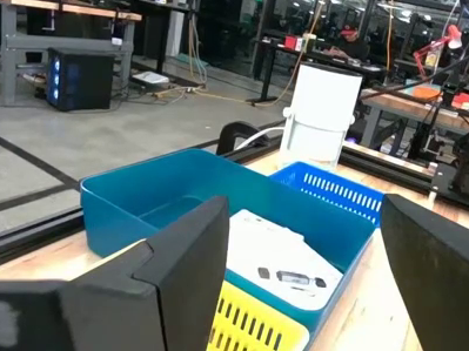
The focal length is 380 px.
**Question:** gripper left or right of the yellow tray at (252, 330)?
**Answer:** right

**Question:** Is the yellow tray at (252, 330) to the right of the teal bin at (136, 196) or to the left of it, in the image?
**Answer:** right

**Question:** In comparison to the yellow tray at (252, 330), how is the teal bin at (136, 196) placed relative to the camera: farther or closer?
**Answer:** farther

**Question:** With respect to the yellow tray at (252, 330), does the teal bin at (136, 196) appear down or up in the frame?
**Answer:** up

